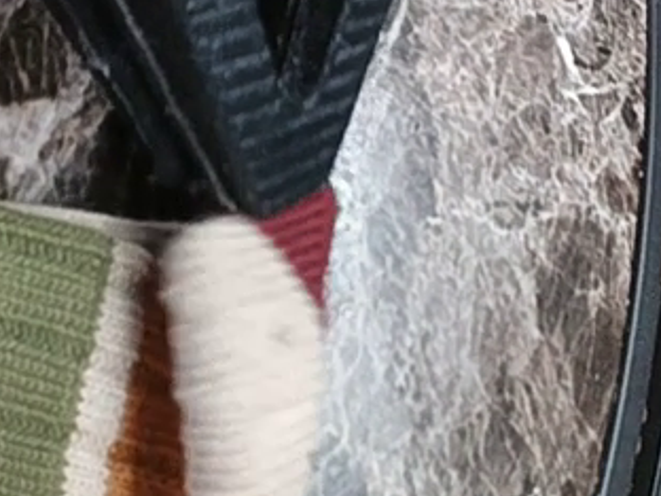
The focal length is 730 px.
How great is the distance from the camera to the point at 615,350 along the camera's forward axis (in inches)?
5.75

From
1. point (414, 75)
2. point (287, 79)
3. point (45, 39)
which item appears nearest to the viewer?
point (287, 79)

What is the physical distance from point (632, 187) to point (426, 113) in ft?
0.185

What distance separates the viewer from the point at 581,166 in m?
0.151

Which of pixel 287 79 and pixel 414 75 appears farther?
pixel 414 75

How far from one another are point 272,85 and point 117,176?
3.8 cm

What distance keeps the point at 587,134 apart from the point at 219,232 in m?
0.098

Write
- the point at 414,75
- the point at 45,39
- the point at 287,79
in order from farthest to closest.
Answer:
the point at 414,75
the point at 45,39
the point at 287,79

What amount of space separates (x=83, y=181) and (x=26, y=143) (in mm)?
11

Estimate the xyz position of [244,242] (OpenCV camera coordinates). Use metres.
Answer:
(-0.011, -0.001, 0.090)

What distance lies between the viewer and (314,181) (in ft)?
0.318

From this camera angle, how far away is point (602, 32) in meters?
0.163

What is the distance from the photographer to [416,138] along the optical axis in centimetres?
13.3

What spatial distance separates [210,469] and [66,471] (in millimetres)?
21

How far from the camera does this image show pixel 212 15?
0.071 metres

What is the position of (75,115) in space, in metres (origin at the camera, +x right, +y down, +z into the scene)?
(-0.039, -0.021, 0.107)

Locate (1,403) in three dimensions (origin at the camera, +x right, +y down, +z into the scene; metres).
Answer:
(-0.042, 0.020, 0.085)

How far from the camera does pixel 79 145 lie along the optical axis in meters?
0.107

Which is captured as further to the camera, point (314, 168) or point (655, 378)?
point (655, 378)

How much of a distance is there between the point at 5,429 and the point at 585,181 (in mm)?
123

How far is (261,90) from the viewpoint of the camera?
0.082 m

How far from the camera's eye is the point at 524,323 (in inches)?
5.37

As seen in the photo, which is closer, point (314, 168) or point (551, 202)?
point (314, 168)
